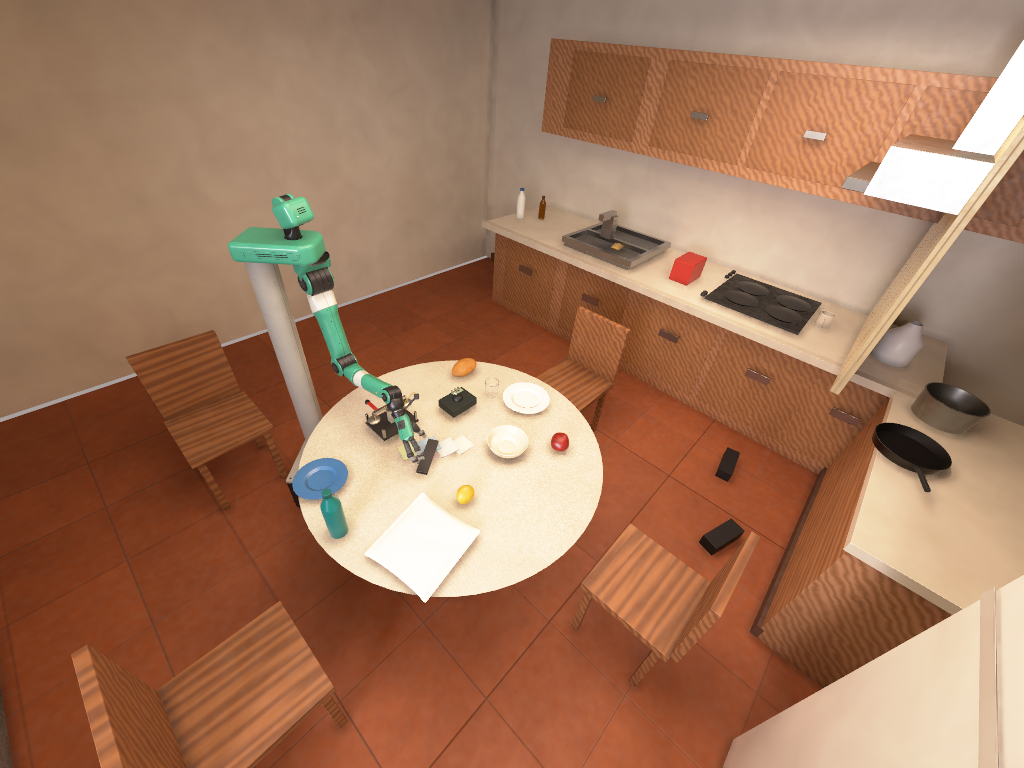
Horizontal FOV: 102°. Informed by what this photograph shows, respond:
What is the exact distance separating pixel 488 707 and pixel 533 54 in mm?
5100

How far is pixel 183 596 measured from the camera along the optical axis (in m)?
2.098

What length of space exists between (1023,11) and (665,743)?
400.4 cm

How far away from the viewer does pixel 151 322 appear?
3260mm

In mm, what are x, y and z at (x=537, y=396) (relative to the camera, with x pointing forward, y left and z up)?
(2322, -142, -69)

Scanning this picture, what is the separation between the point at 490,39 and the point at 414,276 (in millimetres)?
2505

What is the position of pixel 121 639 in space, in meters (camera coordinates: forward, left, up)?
(1.936, 1.810, -1.184)

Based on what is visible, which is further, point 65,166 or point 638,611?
point 65,166

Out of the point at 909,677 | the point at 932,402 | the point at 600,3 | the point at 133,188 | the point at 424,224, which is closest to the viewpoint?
the point at 909,677

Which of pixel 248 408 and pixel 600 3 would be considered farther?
pixel 600 3

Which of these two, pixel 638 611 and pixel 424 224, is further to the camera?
pixel 424 224

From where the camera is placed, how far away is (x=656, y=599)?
5.900 ft

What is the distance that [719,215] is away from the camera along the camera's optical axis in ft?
11.534

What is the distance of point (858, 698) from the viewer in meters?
1.158

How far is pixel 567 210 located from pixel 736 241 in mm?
1758

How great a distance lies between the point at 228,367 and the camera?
8.119 feet

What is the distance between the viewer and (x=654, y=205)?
151.49 inches

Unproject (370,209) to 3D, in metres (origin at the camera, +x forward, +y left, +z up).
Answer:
(4.143, 1.404, 1.731)

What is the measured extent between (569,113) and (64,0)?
3.242m

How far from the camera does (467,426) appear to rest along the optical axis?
2.110 meters

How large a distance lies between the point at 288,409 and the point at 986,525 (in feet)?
12.882

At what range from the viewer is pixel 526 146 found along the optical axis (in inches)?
177.54

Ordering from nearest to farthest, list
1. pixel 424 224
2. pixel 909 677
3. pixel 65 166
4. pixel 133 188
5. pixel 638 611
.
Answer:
pixel 909 677, pixel 638 611, pixel 65 166, pixel 133 188, pixel 424 224
